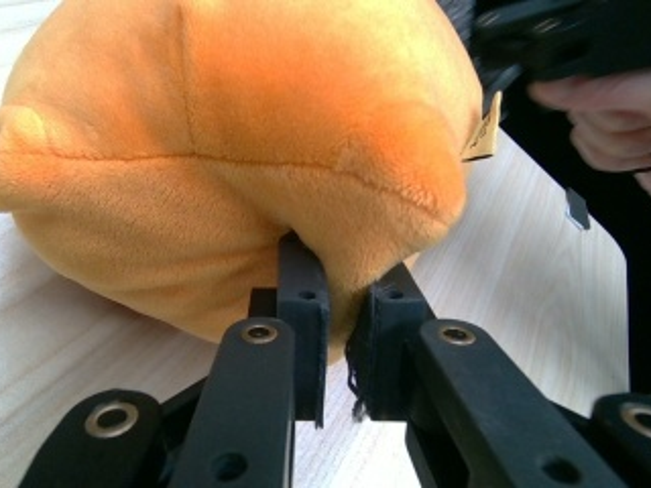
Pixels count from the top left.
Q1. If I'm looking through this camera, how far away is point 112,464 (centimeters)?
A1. The depth is 4.9 cm.

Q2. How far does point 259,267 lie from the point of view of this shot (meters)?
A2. Looks like 0.100 m.

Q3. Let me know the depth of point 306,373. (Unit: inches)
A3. The camera is 3.2 in from point 306,373.

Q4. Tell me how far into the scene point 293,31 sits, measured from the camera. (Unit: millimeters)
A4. 93 mm or so.

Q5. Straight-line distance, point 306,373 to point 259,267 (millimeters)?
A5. roughly 29 mm

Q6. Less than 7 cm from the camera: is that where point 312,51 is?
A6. nope

